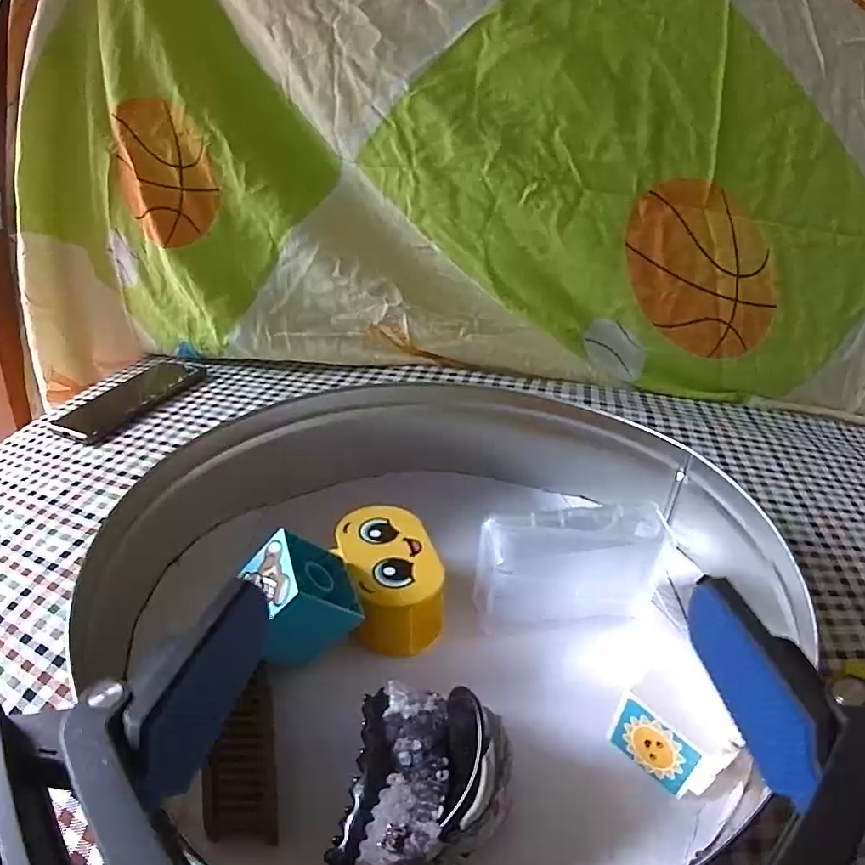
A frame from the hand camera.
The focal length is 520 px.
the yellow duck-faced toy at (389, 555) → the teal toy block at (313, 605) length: 2 in
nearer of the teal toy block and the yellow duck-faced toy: The teal toy block
